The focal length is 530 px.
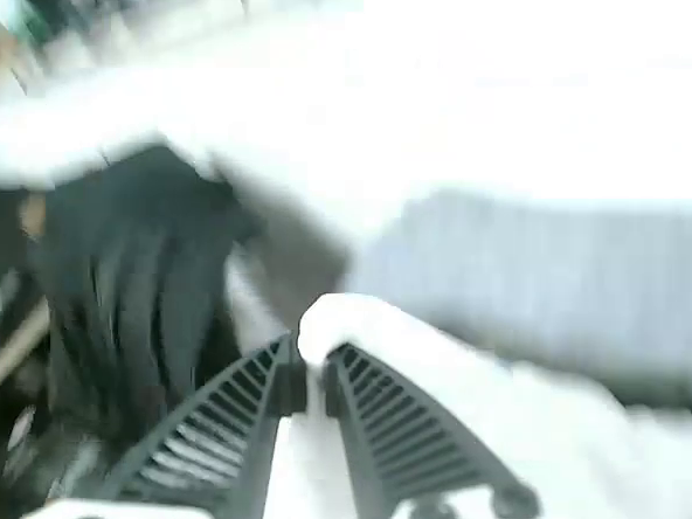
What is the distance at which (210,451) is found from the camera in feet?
0.295

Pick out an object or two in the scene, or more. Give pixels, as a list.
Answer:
- white shirt (462,383)

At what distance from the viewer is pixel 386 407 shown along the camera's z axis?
0.102 metres

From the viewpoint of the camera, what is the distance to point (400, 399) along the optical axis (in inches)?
4.10

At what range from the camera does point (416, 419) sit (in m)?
0.098

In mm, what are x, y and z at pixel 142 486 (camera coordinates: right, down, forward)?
(-31, 34, 81)

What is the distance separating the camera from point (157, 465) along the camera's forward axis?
0.086 metres

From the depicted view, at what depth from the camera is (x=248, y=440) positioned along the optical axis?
0.307 feet

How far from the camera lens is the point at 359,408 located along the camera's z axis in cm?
10.4

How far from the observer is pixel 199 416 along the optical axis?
0.098m
